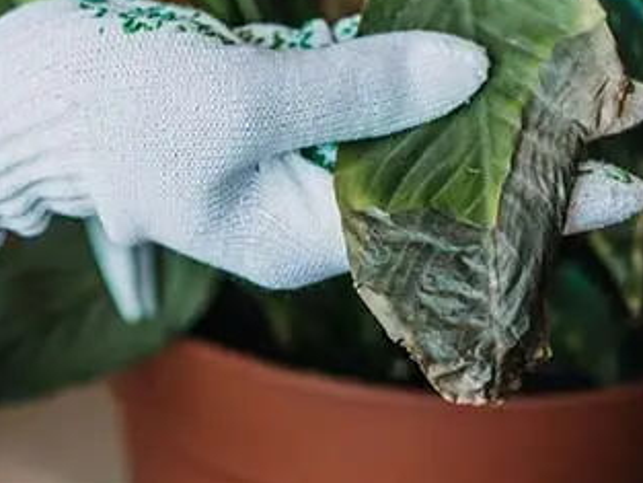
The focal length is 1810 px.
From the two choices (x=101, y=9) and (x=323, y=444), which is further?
(x=323, y=444)

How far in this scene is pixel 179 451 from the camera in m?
0.75

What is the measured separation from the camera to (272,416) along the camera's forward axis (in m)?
0.70

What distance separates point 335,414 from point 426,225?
0.69 ft

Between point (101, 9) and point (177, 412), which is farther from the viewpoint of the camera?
point (177, 412)

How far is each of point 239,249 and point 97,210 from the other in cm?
4

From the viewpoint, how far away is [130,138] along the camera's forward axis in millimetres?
501

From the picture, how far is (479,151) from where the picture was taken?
49 cm

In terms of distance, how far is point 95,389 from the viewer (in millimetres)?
1394

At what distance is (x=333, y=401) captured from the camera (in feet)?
2.23

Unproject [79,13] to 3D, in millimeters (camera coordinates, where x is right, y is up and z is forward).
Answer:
(-71, 66, 522)

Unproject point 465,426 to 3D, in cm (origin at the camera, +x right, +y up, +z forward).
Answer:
(5, -7, 67)

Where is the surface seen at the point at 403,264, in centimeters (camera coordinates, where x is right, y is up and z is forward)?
(2, -1, 48)

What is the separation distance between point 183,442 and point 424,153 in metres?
0.28

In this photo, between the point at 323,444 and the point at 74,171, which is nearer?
the point at 74,171

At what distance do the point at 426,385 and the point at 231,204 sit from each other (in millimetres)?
225

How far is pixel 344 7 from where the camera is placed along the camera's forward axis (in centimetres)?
90

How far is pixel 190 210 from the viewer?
0.51 meters

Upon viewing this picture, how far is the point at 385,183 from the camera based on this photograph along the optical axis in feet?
1.62

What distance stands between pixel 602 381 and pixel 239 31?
0.27 meters

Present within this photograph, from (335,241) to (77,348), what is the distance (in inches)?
8.6
